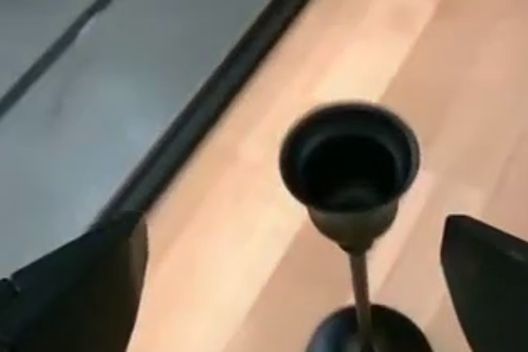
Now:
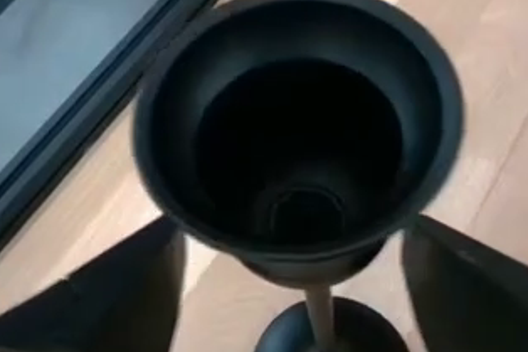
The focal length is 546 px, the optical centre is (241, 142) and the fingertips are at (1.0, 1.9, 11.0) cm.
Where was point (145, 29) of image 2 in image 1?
[199, 102]
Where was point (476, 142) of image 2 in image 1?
[470, 174]
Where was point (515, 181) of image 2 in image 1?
[504, 204]
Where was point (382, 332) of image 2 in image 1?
[408, 327]
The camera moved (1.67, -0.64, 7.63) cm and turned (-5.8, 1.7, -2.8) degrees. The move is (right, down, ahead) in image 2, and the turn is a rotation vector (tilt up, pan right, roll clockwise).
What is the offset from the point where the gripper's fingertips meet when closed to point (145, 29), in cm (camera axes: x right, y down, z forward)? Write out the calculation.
In image 1: (199, 102)
Lens distortion: small
Corrected for the turn = (199, 102) rotated by (5.8, -1.7, 2.8) degrees = (185, 43)
Parallax in x = 185 - 145 = 40 px
Pixels from centre = 185 - 241 = -56 px
Depth = (focal length × move right - pixels from centre × move ahead) / parallax = (546 × 1.67 - (-56) × 7.63) / 40 = (911.82 - (-427.28)) / 40 = 1339.1 / 40 = 33.5 cm
Right of the camera = (x - centre x) × depth / focal length = (145 - 241) × 33.5 / 546 = -5.9 cm
Down from the camera = (y - centre y) × depth / focal length = (29 - 142) × 33.5 / 546 = -6.9 cm
Offset = (right, down, depth) - fingertips = (-5.9, -6.9, 33.5) - (1.0, 1.9, 11.0) = (-6.9, -8.8, 22.5) cm
Is that point where the fingertips would close? no
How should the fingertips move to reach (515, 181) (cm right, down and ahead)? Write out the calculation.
In image 1: (504, 204)
Lens distortion: small
Corrected for the turn = (504, 204) rotated by (5.8, -1.7, 2.8) degrees = (481, 160)
Parallax in x = 481 - 515 = -34 px
Pixels from centre = 481 - 241 = 240 px
Depth = (focal length × move right - pixels from centre × move ahead) / parallax = (546 × 1.67 - 240 × 7.63) / (-34) = (911.82 - 1831.2) / (-34) = -919.38 / (-34) = 27.0 cm
Right of the camera = (x - centre x) × depth / focal length = (515 - 241) × 27.0 / 546 = 13.5 cm
Down from the camera = (y - centre y) × depth / focal length = (181 - 142) × 27.0 / 546 = 1.9 cm
Offset = (right, down, depth) - fingertips = (13.5, 1.9, 27.0) - (1.0, 1.9, 11.0) = (12.5, 0.0, 16.0) cm
Is that point where the fingertips would close? no
